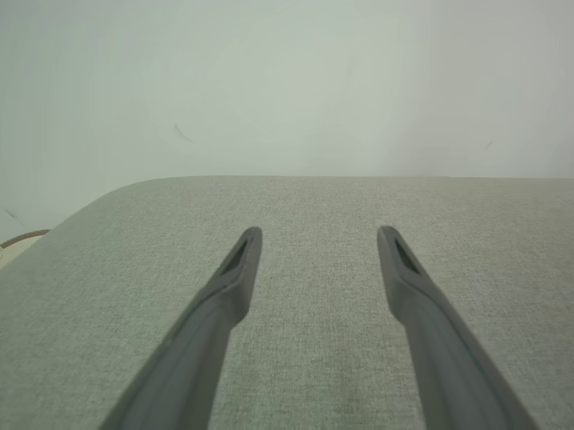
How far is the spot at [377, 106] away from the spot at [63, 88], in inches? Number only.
22.1
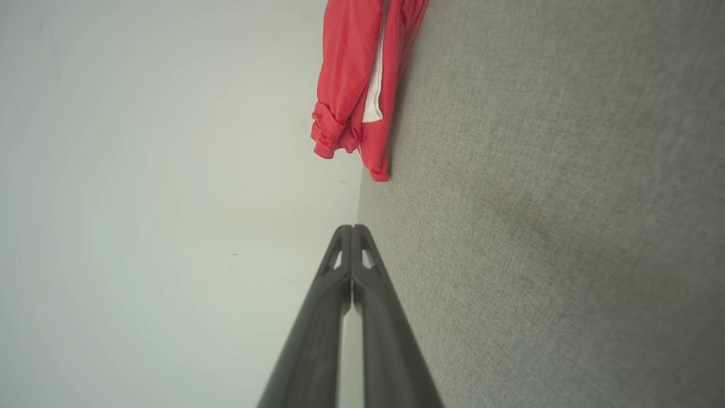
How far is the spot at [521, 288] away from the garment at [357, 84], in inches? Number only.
7.8
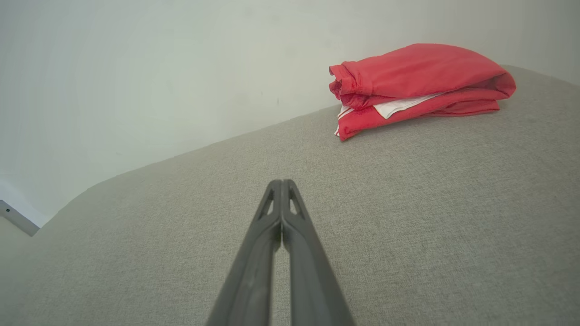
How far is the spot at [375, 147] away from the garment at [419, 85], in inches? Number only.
3.7
